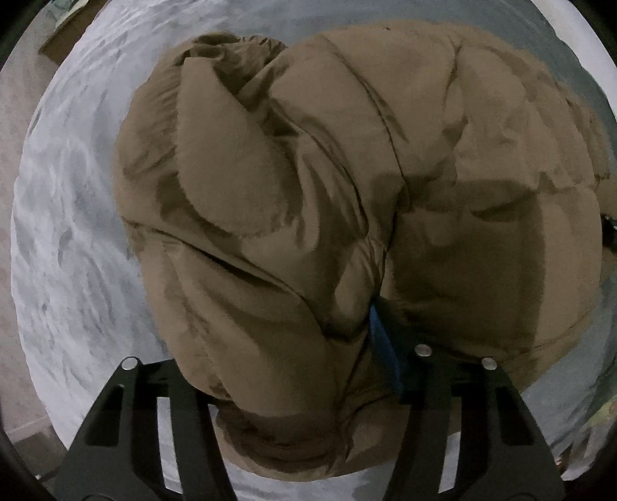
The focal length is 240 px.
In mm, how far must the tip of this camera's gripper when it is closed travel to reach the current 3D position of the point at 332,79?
131

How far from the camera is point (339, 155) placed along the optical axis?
110 millimetres

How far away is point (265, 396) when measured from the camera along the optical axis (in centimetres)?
6.1

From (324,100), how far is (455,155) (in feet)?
0.251

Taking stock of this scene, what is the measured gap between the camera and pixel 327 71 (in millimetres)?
109

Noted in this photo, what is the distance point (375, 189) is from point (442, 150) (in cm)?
4.6

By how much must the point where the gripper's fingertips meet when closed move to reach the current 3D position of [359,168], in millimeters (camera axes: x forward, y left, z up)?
(-22, -24, 72)

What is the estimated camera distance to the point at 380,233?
111 mm

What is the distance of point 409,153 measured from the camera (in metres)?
0.110

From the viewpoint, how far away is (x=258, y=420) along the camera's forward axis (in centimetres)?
5.9

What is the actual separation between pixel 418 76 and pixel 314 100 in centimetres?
6.8

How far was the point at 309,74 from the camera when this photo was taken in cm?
11.1

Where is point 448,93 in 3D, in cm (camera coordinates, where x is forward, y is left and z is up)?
(10.3, -8.2, 9.2)

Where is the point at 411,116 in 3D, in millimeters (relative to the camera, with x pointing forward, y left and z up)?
(108, -55, 71)

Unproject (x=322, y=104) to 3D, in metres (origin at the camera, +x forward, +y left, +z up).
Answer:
(0.109, -0.006, 0.075)

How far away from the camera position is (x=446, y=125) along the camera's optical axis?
0.336 feet

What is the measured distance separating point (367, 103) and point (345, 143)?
0.027m

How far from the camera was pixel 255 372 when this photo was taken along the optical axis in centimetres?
6.3

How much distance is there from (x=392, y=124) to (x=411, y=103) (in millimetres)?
20
